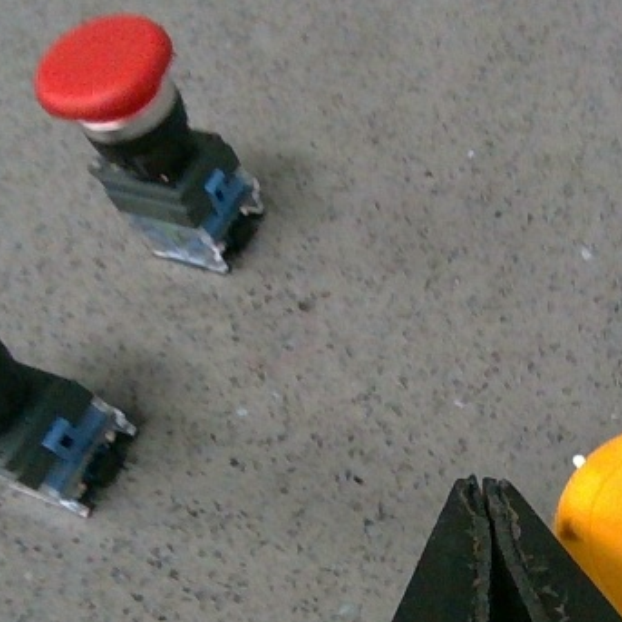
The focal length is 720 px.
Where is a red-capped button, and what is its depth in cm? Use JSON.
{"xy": [104, 68], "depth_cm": 18.8}
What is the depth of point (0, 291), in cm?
25.7
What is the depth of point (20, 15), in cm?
35.1
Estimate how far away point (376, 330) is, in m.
0.225
